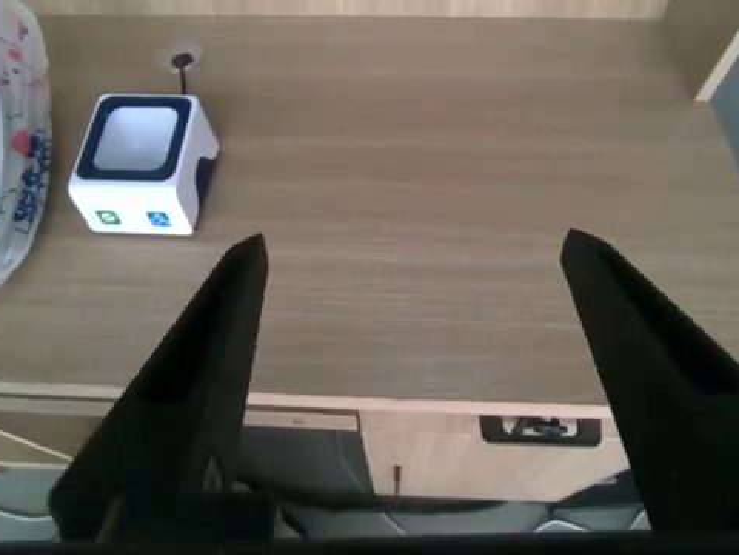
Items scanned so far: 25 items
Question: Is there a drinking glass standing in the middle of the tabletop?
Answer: No, that area is empty.

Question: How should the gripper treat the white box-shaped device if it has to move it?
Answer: Grip it gently by its sides and avoid pulling on the cable behind it.

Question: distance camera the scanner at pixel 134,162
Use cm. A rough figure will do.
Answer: around 42cm

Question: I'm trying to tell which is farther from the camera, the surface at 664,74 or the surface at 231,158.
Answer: the surface at 664,74

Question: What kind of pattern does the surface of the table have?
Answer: It has a light brown wood-grain pattern with fine streaks running across it.

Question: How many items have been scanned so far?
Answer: So far, 25 items have been scanned.

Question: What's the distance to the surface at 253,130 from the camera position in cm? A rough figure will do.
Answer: around 52cm

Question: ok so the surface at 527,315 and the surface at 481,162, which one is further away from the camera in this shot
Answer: the surface at 481,162

